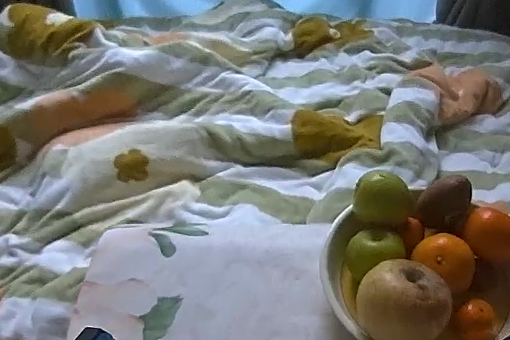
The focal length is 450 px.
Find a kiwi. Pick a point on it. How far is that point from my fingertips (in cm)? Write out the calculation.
Where the fingertips would meet: at (308, 322), depth ~ 13.1 cm
Kiwi: at (442, 205), depth ~ 39.7 cm
Ahead = object depth - fingertip depth = 39.7 - 13.1 = 26.6 cm
Right of the fingertips ~ 12.2 cm
Down from the fingertips ~ -3.5 cm
Total distance = sqrt(ahead**2 + right**2 + down**2) = sqrt(26.6**2 + 12.2**2 + (-3.5)**2) = 29.5 cm
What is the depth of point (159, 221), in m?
0.70
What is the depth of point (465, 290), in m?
0.36
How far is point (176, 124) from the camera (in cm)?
80.1
